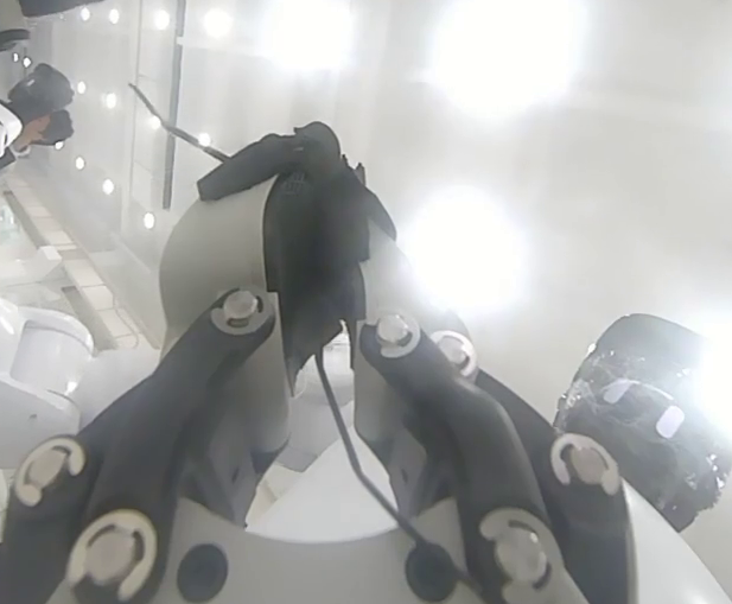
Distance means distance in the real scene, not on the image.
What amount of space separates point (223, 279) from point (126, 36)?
305.03 inches

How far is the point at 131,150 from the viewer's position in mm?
6477

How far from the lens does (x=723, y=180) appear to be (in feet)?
11.56

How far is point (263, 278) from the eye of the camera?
10.9 cm

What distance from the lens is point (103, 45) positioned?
6483 mm

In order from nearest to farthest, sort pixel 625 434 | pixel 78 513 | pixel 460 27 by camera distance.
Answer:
pixel 78 513
pixel 625 434
pixel 460 27

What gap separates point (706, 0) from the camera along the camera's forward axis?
10.606ft

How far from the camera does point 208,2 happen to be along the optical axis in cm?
569.8

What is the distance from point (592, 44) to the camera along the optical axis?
3.71m

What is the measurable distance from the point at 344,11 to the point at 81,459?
18.235ft

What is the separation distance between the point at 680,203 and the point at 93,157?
6.92m

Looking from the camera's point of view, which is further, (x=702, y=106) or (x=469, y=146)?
(x=469, y=146)

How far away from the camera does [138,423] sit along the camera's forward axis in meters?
0.08

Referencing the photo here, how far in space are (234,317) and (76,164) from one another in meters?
8.34

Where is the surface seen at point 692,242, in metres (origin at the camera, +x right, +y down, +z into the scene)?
(2.208, -0.458, 3.768)

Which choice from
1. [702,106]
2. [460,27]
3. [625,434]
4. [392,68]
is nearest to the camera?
[625,434]

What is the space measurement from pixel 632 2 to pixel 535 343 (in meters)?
2.66

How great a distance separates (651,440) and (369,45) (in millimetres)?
5074

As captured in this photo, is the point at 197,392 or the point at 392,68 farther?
the point at 392,68

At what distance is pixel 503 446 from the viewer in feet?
0.27

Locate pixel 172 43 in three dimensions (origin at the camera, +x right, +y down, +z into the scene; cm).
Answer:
(-241.7, -321.7, 589.0)

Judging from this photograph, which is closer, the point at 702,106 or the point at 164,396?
the point at 164,396

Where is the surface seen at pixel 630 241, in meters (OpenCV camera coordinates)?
(1.903, -0.493, 3.977)
